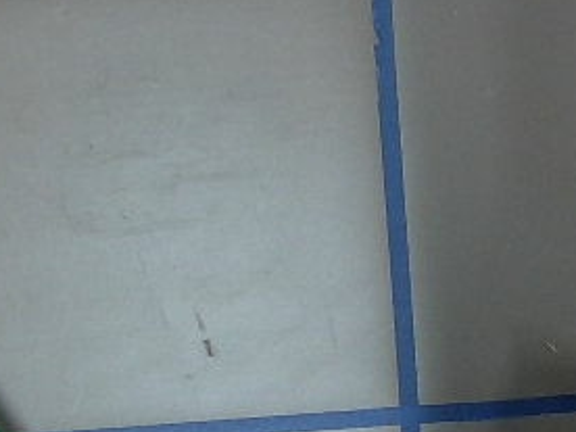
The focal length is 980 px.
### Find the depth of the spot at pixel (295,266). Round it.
50 cm

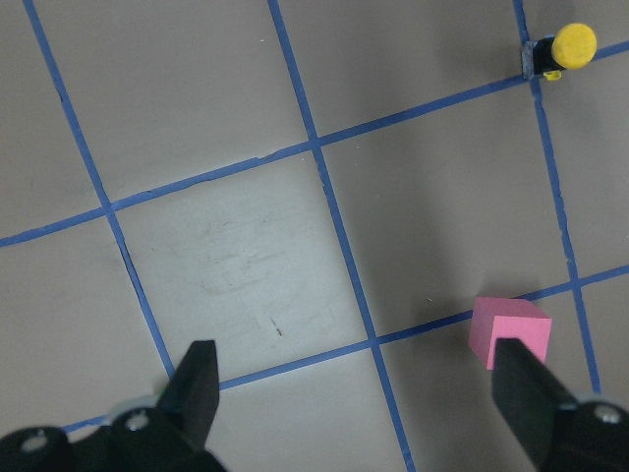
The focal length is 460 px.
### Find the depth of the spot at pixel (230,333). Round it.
53 cm

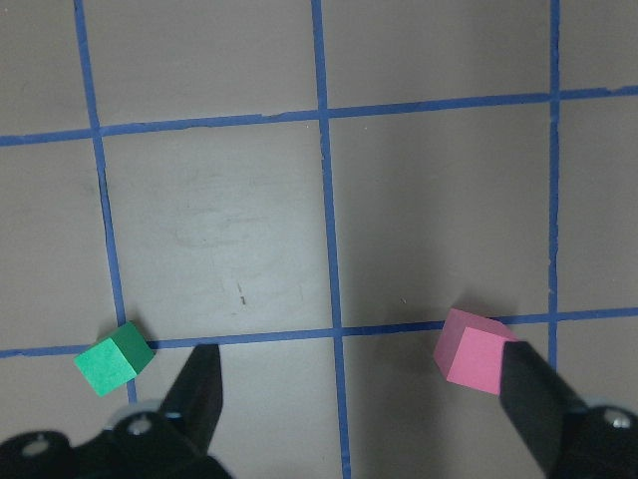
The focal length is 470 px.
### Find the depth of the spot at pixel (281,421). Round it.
54 cm

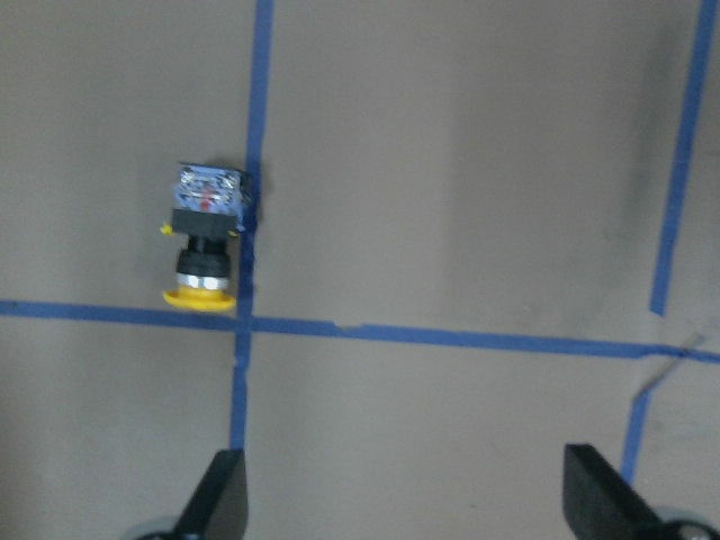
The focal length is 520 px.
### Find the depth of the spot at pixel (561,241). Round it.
30 cm

